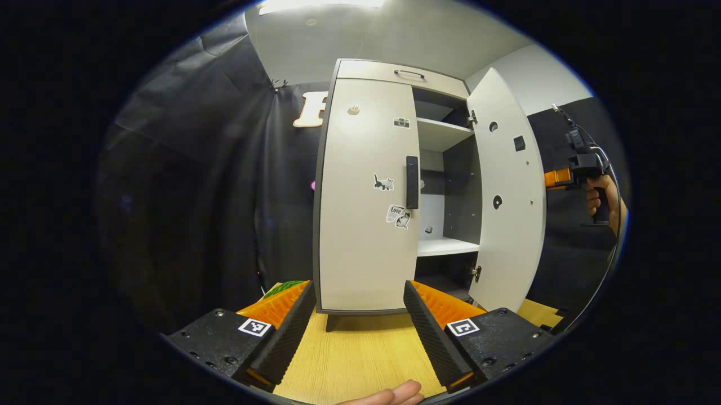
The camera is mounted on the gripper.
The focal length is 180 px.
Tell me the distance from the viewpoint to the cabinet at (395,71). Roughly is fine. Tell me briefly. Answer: Around 451 mm.
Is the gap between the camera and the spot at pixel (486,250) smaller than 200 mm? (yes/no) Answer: no
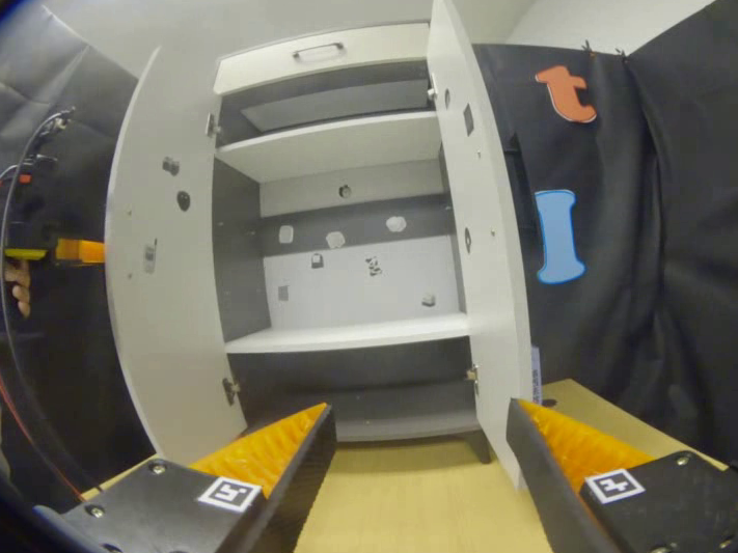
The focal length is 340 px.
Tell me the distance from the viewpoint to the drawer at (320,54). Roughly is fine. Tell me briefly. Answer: Around 575 mm.
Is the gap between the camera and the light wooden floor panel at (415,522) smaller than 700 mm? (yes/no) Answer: yes
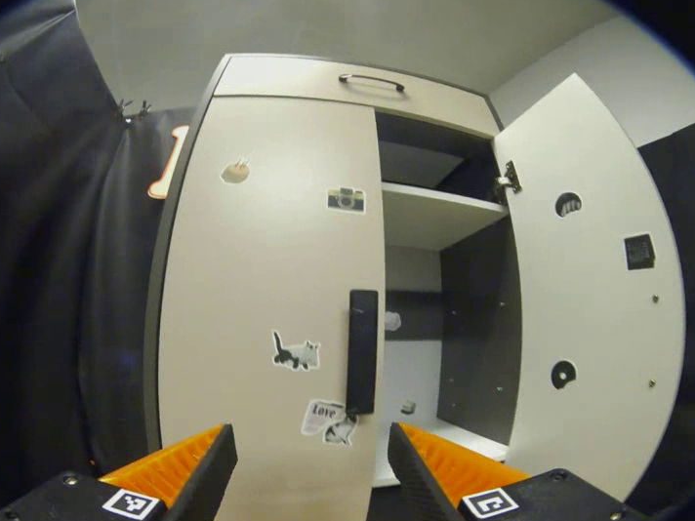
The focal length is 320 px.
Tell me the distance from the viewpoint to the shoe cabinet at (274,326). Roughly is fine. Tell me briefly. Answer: Around 312 mm.
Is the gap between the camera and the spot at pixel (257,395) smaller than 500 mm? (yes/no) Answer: yes
